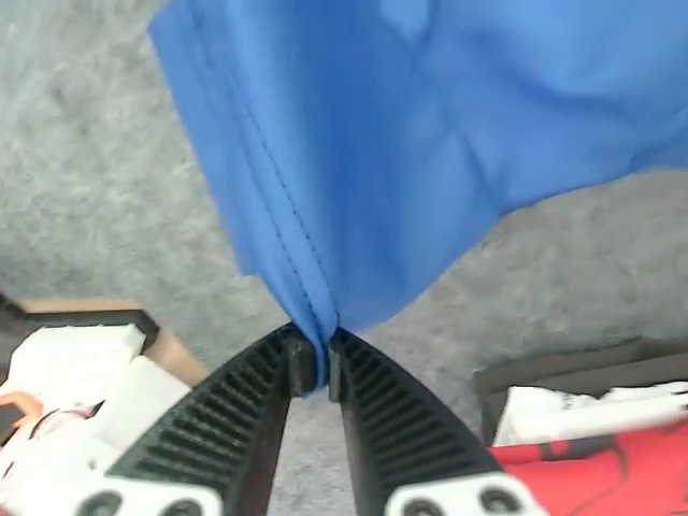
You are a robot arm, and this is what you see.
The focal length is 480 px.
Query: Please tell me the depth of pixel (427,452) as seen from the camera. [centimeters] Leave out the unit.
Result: 8.7
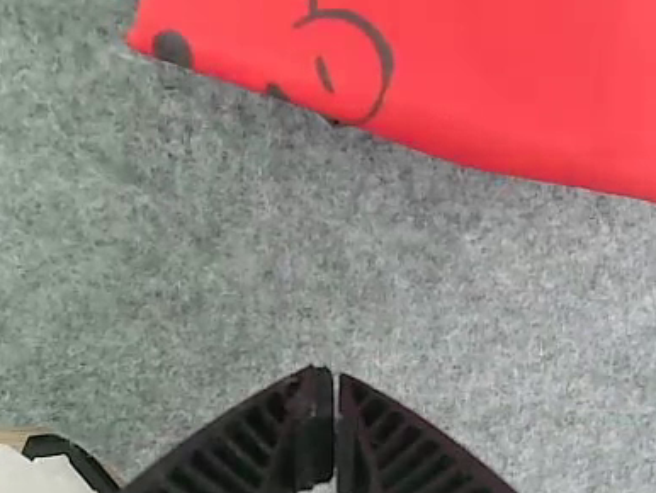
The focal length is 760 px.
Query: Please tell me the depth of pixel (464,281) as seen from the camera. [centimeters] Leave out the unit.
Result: 26.2
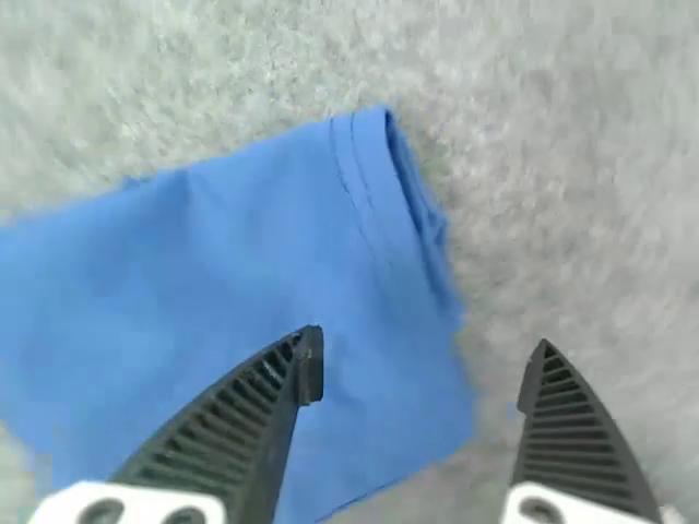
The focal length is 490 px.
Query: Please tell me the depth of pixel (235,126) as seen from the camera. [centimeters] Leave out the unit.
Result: 18.7
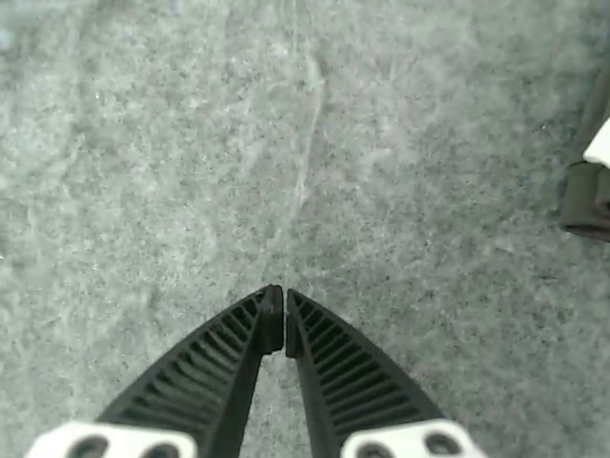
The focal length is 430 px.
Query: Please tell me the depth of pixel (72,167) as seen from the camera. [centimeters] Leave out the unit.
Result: 14.6
